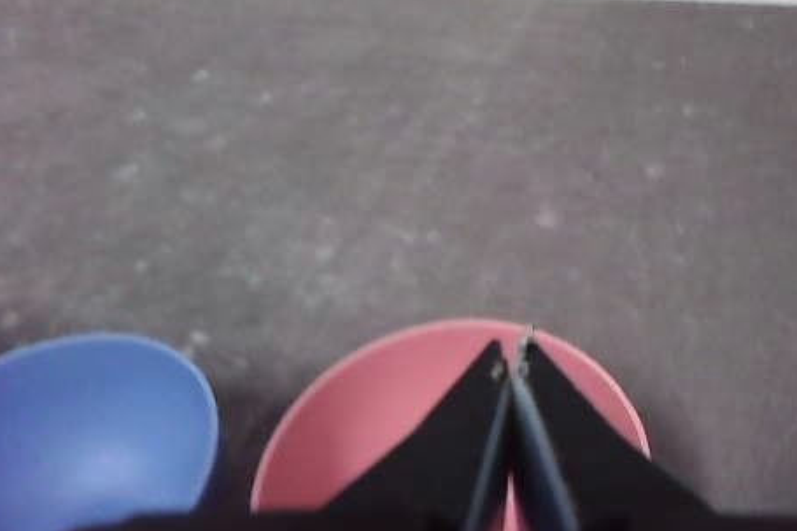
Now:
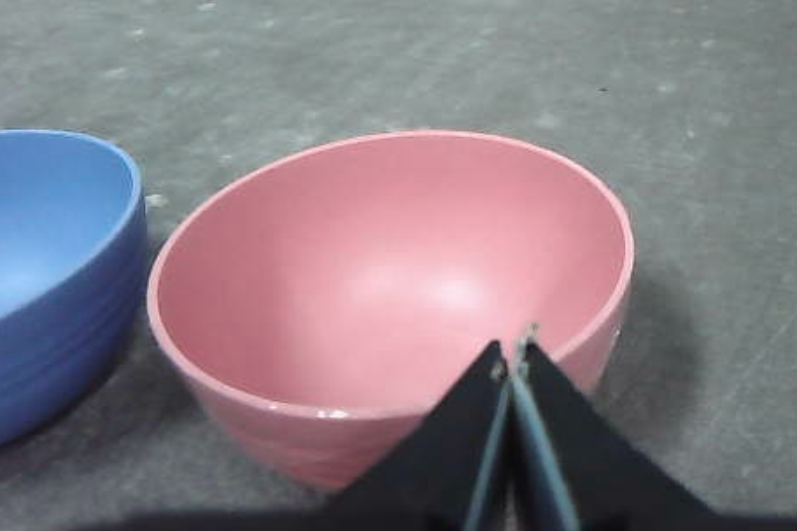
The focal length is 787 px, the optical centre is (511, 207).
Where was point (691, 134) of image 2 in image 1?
[680, 230]
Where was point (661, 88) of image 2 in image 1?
[649, 171]
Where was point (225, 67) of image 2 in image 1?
[233, 160]
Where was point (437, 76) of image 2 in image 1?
[438, 163]
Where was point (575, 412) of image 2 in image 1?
on the gripper
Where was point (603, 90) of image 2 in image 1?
[595, 175]
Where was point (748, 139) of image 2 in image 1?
[732, 235]
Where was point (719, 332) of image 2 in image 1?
[718, 468]
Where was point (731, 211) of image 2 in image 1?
[721, 326]
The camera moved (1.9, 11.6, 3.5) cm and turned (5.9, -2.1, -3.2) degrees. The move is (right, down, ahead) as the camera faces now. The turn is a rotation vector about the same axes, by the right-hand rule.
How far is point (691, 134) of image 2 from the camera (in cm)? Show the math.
Same point in image 1: (680, 230)
Lens distortion: small
Without the rotation = (680, 230) rotated by (-5.9, 2.1, 3.2) degrees = (708, 323)
Disparity in y = 323 - 134 = 189 px
Pixels from centre = 323 - 207 = 116 px
Depth = (focal length · move down - pixels from centre · move ahead) / disparity = (787 · 11.6 - 116 · 3.5) / 189 = (9129.2 - 406) / 189 = 8723.2 / 189 = 46.2 cm
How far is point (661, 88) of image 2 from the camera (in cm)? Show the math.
Same point in image 1: (649, 171)
Lens distortion: small
Without the rotation = (649, 171) rotated by (-5.9, 2.1, 3.2) degrees = (679, 261)
Disparity in y = 261 - 88 = 173 px
Pixels from centre = 261 - 207 = 54 px
Depth = (focal length · move down - pixels from centre · move ahead) / disparity = (787 · 11.6 - 54 · 3.5) / 173 = (9129.2 - 189) / 173 = 8940.2 / 173 = 51.7 cm
